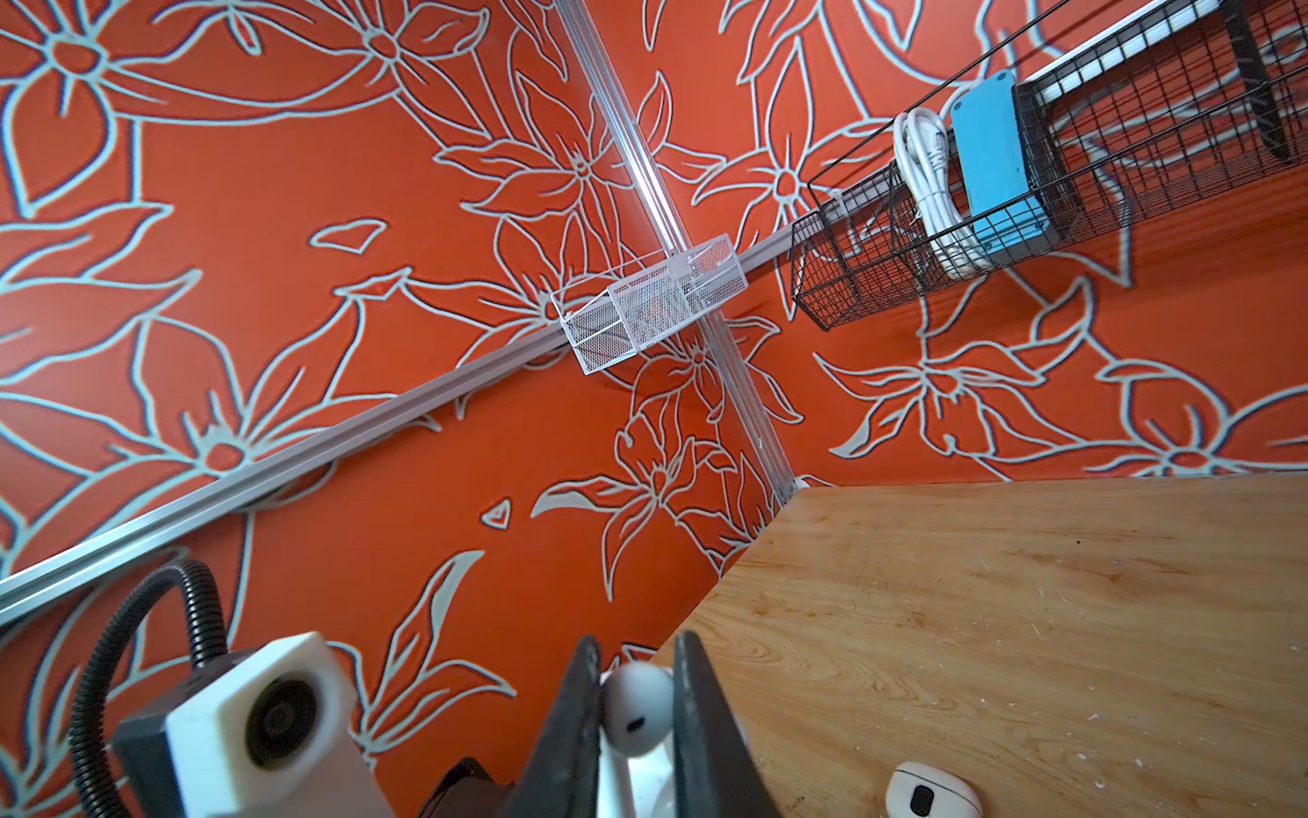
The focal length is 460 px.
The earbud: how wide? A rough figure will do. Write numbers in words.
one centimetre
The earbud — depth? A rough figure will do. Write numbers in words.
eight centimetres
